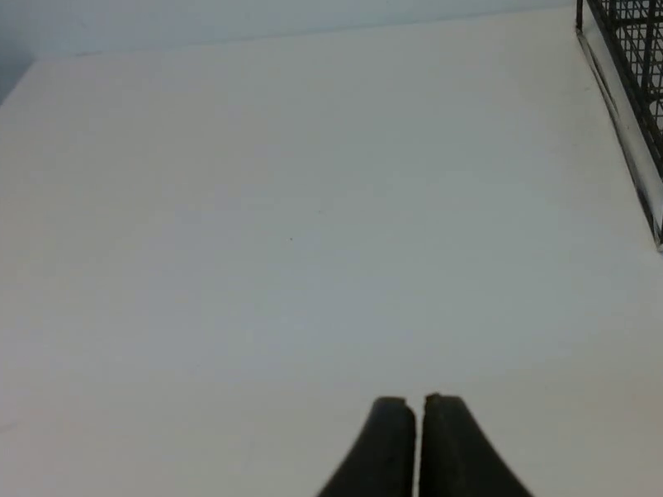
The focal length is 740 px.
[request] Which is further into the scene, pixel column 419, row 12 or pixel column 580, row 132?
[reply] pixel column 419, row 12
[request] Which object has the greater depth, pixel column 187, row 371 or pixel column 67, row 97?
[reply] pixel column 67, row 97
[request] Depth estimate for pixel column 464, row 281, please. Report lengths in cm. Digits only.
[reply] 33.6
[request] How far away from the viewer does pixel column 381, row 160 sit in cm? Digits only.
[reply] 42.4
